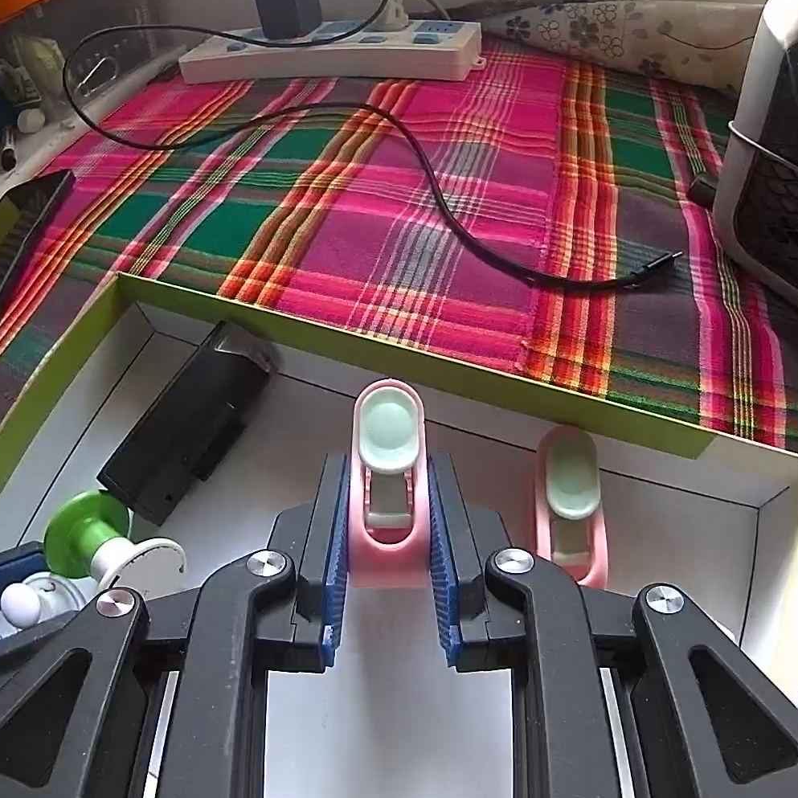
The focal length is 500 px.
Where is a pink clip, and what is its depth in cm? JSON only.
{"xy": [387, 440], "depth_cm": 11.3}
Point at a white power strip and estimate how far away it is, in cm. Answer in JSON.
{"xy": [423, 48], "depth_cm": 29.6}
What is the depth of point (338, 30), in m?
0.34
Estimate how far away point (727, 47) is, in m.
0.24
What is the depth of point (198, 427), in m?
0.14
